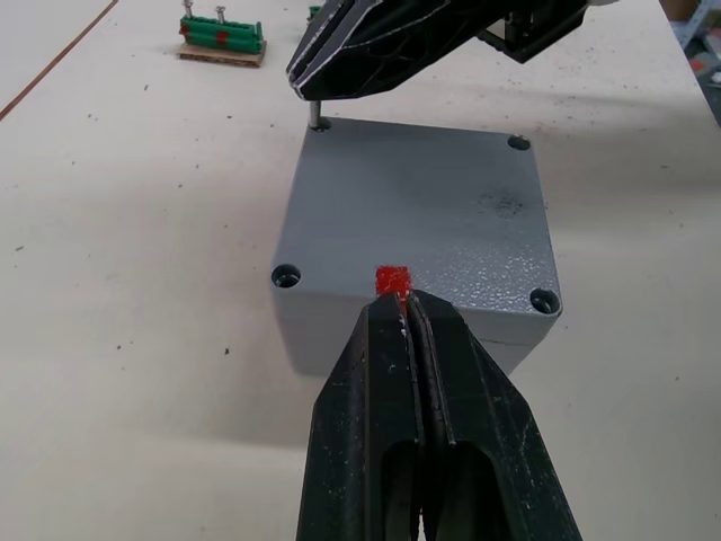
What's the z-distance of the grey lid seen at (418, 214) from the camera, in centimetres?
The camera is 12.5 cm from the grey lid seen at (418, 214).
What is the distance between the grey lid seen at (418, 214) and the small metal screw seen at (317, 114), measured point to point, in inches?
Looks like 1.8 in.
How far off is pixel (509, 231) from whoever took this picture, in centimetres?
I'd say 12.3 cm.
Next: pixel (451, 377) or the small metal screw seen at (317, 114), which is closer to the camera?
Should be pixel (451, 377).
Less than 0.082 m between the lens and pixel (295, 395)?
nope
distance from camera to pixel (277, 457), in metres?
I'd estimate 0.145 m.
